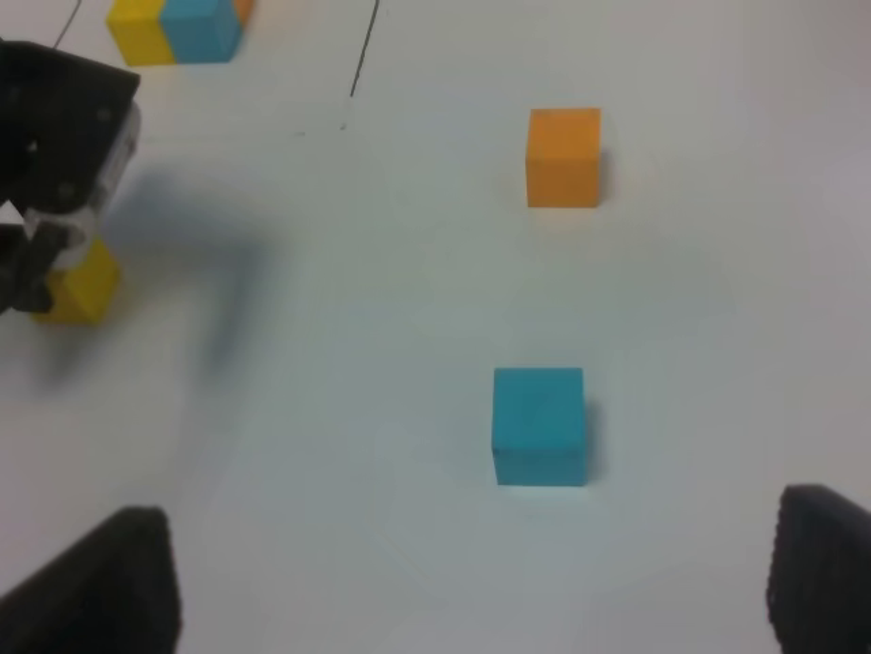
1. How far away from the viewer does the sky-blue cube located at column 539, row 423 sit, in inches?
Around 14.1 inches
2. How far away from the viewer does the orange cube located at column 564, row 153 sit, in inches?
Around 18.0 inches
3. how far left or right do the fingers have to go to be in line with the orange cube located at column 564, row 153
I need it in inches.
3.1 inches right
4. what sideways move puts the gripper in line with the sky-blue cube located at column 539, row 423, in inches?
1.9 inches right
